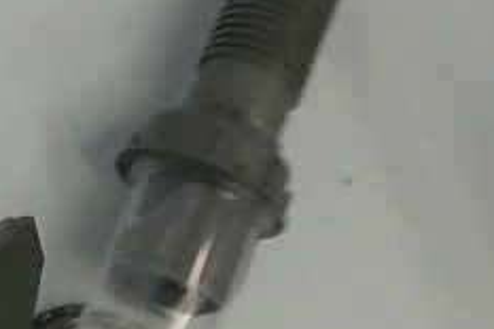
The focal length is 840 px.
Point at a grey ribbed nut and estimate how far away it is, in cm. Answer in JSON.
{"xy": [221, 145], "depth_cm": 29.3}
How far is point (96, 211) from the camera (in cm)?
33.1
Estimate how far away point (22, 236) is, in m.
0.143
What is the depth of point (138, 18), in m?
0.366
